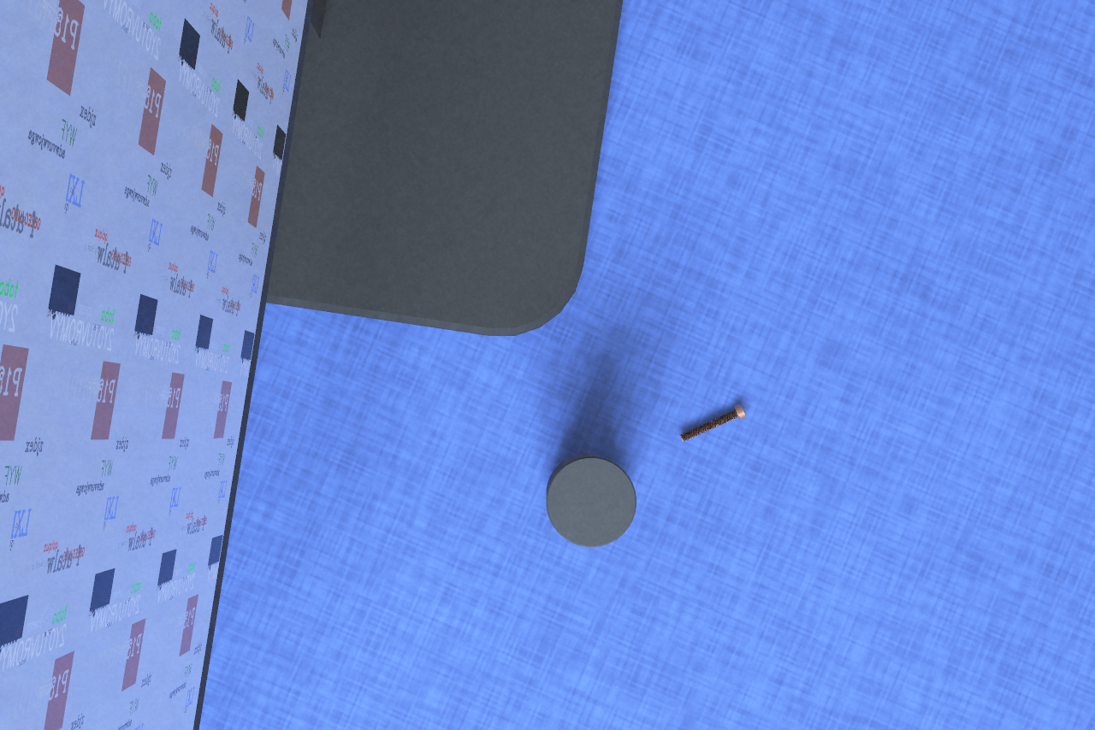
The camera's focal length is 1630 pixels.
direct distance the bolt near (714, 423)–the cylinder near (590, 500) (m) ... 0.07
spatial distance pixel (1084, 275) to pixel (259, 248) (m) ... 0.26
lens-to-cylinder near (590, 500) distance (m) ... 0.44
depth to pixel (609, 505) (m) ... 0.44
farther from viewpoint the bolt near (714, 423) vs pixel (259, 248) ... bolt near (714, 423)
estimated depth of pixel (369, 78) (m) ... 0.50
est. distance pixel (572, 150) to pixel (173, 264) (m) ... 0.21
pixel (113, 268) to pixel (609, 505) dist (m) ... 0.20
